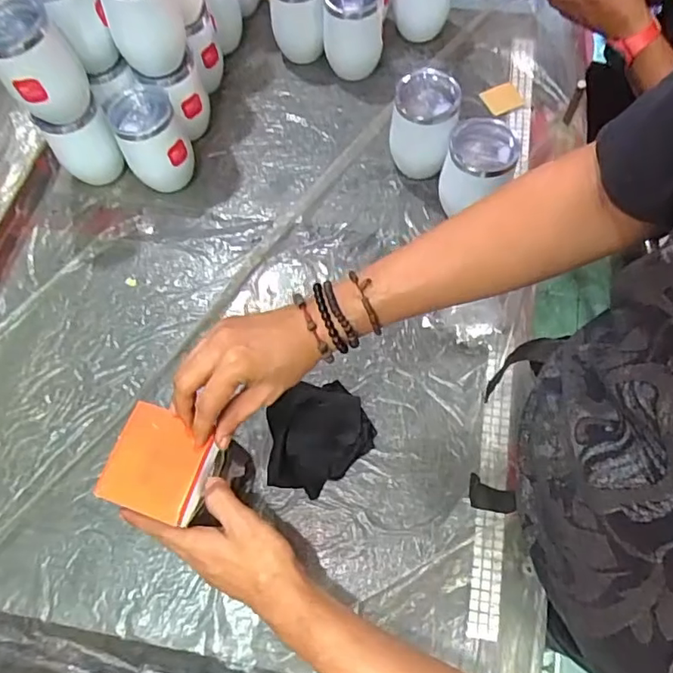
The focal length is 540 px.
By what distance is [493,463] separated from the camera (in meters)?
0.585

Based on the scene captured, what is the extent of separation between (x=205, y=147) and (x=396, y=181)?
288 millimetres

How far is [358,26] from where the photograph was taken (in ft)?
2.473

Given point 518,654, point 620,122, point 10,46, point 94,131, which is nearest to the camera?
point 620,122

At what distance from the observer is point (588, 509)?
0.287m

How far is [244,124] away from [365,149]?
191mm

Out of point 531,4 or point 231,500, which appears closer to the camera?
point 231,500

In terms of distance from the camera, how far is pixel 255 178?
0.773 metres

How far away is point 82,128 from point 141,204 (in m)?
0.118

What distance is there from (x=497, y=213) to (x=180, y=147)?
469 millimetres

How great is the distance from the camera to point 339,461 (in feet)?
1.915

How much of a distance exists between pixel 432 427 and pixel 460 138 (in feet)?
1.094

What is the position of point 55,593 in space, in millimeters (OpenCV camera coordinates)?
(-291, 267, 563)

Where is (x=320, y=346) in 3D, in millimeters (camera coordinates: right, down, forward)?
(-14, 9, 460)

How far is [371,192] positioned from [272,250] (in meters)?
0.161

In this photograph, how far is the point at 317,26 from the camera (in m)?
0.805

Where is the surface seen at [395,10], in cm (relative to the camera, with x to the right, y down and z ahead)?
(9.3, -51.1, 85.1)

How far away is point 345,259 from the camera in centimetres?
70.8

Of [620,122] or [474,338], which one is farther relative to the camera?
[474,338]

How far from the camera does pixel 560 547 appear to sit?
33.5 cm

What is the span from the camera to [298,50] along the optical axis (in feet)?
2.788

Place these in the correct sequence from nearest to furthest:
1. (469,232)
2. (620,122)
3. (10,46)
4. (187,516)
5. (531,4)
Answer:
(620,122) < (469,232) < (187,516) < (10,46) < (531,4)

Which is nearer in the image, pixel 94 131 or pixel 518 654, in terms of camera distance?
pixel 518 654
